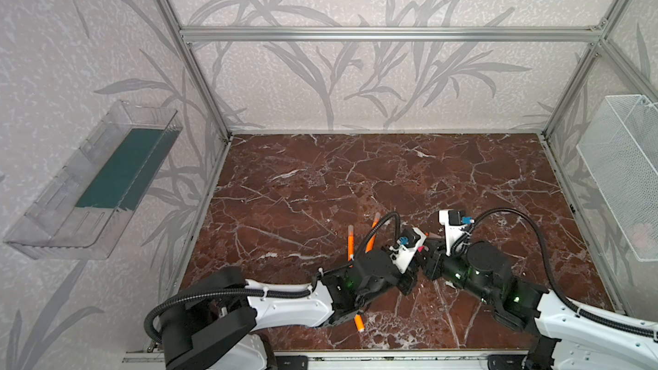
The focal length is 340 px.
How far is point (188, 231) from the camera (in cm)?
104.1
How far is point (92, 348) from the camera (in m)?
0.694
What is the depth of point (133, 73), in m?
0.810
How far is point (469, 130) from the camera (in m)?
1.280
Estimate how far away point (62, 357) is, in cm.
62.6
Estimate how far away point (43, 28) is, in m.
0.590
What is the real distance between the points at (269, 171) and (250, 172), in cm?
6.3
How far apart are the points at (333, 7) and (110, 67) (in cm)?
54.8
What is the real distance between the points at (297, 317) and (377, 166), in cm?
66.1
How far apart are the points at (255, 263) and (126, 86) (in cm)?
53.9
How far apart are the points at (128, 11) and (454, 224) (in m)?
0.886
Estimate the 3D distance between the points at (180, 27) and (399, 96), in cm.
68.3
